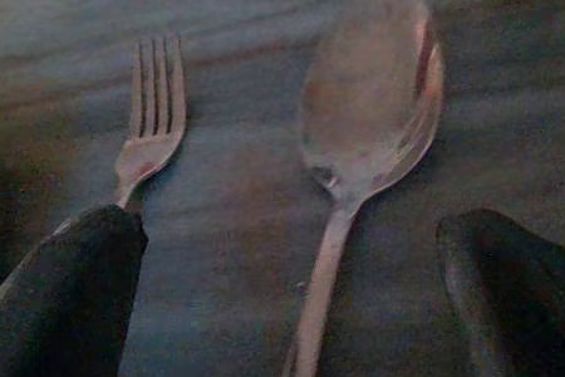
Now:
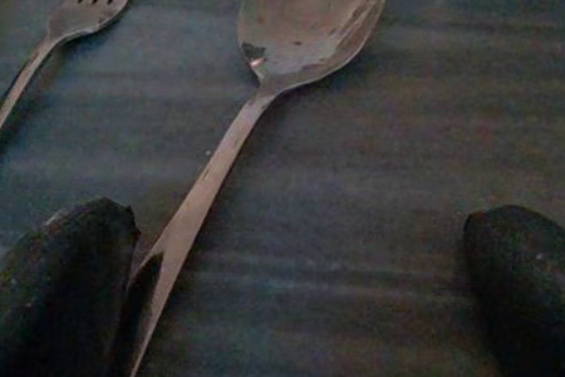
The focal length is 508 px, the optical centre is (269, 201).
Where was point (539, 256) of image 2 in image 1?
on the gripper
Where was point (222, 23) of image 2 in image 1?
[280, 133]
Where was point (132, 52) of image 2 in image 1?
[201, 181]
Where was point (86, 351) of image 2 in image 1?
on the gripper
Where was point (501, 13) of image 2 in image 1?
out of view
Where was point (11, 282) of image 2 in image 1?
on the gripper
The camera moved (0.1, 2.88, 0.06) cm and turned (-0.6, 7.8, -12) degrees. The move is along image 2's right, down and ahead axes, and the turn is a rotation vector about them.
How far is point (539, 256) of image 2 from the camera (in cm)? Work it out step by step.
Match in image 1: it moves with the camera, so can't triangulate
Estimated depth ≈ 7.6 cm
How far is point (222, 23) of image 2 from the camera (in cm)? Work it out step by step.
Match in image 1: (280, 133)
Lens distortion: small
With the camera's turn undone = (280, 133) rotated by (0.6, -7.8, 12) degrees = (226, 124)
Parallax in y = 124 - 23 = 101 px
Pixels from centre = 124 - 201 = -77 px
Depth = (focal length * move down - pixels from centre * move ahead) / parallax = (508 * 2.88 - (-77) * 0.06) / 101 = (1463.04 - (-4.62)) / 101 = 1467.66 / 101 = 14.5 cm
